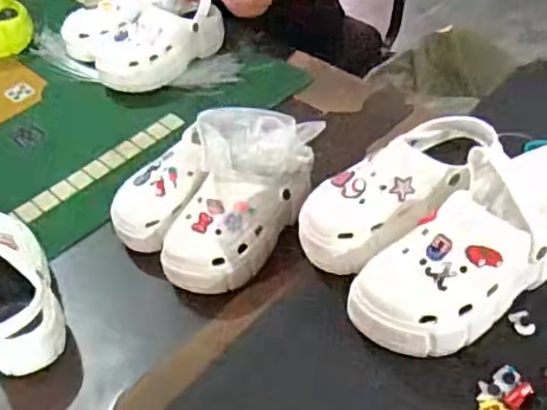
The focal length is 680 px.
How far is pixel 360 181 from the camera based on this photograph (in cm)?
72.7

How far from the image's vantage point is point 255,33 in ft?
4.501

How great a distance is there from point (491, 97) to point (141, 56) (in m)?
0.558

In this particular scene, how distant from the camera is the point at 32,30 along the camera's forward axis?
4.116ft

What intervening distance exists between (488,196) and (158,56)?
65.7cm

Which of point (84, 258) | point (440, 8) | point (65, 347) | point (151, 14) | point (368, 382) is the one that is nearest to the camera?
point (368, 382)

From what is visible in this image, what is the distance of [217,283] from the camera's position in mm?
834

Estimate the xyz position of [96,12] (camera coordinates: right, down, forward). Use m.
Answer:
(-0.317, -0.346, 1.202)

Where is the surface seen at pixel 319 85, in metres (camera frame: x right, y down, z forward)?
(0.081, -0.210, 1.196)

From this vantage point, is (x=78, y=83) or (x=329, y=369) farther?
(x=78, y=83)

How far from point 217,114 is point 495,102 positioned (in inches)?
15.39

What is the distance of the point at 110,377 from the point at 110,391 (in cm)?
1.8

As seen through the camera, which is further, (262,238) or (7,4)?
(7,4)

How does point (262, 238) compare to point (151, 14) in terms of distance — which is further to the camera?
point (151, 14)

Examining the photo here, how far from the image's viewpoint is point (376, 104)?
111.6 cm

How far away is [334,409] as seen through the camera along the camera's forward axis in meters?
0.651

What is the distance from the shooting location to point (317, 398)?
0.658 m

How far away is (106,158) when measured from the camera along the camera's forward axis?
3.522 feet

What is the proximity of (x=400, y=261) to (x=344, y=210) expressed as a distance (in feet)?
0.292

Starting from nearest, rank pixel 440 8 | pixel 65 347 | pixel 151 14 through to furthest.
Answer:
pixel 65 347 < pixel 151 14 < pixel 440 8

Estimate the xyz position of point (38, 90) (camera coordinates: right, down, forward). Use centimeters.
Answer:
(-41.4, -20.2, 117.6)

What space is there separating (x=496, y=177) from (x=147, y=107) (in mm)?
677

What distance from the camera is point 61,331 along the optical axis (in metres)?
0.799
